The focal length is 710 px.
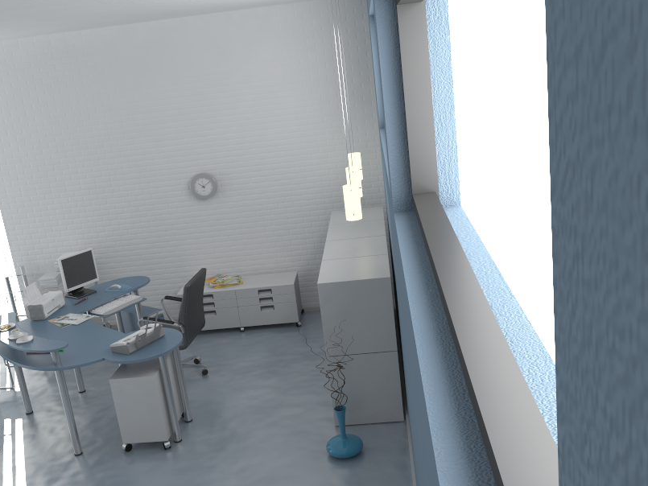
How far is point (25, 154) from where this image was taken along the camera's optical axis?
7.57m

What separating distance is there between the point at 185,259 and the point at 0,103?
8.19 feet

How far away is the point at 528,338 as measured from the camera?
175 cm

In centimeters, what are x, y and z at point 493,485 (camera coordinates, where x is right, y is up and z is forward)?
(28, -41, 120)

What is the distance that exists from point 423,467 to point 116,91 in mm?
6062

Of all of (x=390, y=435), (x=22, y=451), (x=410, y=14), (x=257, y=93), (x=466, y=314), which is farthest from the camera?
(x=257, y=93)

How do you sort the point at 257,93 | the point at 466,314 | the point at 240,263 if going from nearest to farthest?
1. the point at 466,314
2. the point at 257,93
3. the point at 240,263

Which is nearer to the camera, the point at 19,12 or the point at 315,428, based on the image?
the point at 19,12

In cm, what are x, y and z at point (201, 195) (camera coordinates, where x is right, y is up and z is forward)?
(-129, 50, 753)

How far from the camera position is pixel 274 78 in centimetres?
721

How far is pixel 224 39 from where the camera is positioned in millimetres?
7138

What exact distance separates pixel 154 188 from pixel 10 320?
226 cm

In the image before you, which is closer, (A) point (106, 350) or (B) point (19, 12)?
(B) point (19, 12)

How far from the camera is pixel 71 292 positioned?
6809 mm

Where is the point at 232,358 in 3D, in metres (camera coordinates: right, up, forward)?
(-0.88, -1.11, 6.83)

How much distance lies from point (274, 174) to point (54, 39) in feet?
8.49

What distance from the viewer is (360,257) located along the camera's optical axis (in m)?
5.59

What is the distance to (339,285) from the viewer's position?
5.07 metres

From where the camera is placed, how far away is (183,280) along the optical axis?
785cm

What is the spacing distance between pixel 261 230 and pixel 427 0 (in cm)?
489

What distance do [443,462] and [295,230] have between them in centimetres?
639

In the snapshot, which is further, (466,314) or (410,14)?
(410,14)

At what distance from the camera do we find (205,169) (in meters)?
7.50
